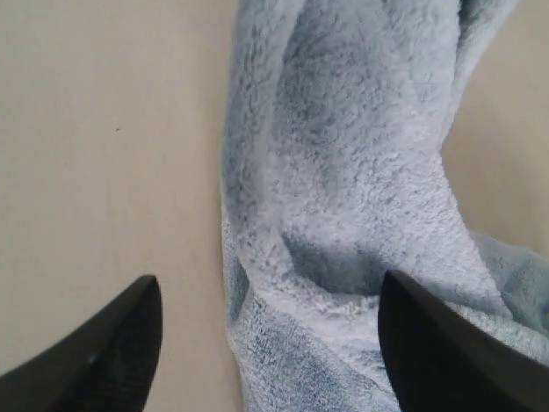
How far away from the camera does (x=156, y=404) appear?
0.237 m

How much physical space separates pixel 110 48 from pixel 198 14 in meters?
0.078

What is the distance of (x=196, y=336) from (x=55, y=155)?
150 millimetres

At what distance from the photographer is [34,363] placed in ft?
0.244

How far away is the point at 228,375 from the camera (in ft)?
0.812

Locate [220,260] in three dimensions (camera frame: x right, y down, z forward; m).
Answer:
(-0.034, 0.034, 0.273)

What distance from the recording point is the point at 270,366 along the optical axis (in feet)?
0.738

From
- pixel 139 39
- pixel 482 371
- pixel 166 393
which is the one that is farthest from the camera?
pixel 139 39

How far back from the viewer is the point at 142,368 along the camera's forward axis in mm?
101

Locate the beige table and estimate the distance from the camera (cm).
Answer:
[98, 127], 29.8 cm

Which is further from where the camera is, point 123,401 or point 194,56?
point 194,56

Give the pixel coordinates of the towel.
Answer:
(344, 172)

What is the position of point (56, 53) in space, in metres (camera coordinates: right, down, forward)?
(-0.161, -0.113, 0.317)

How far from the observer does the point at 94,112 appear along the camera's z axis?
30.2 cm

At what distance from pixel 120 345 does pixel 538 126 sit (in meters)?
0.372

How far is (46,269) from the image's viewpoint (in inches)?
10.11

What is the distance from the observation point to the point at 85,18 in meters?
0.333

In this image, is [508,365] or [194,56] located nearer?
[508,365]

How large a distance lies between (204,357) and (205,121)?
0.524 ft
